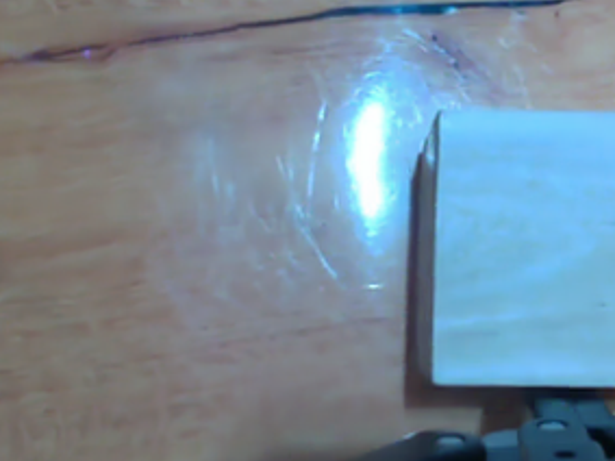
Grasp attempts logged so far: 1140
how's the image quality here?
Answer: Soft focus, with bright glare
Find the real distance, not the image one, between the cube at (574, 244) and the surface at (155, 101). (in centimeters) Just the number.
Answer: 12.7
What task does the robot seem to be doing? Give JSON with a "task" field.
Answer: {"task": "picking up or placing a pale block"}
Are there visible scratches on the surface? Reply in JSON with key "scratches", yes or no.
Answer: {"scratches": "yes"}
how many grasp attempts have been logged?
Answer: 1140 grasp attempts
For this image, determine the depth of the cube at (574, 244). (in centimeters) Just the number.
Answer: 18.6
What's the 3D distance the surface at (316, 427) to the surface at (559, 216)? (in centimeters) Just the number.
Answer: 9.9
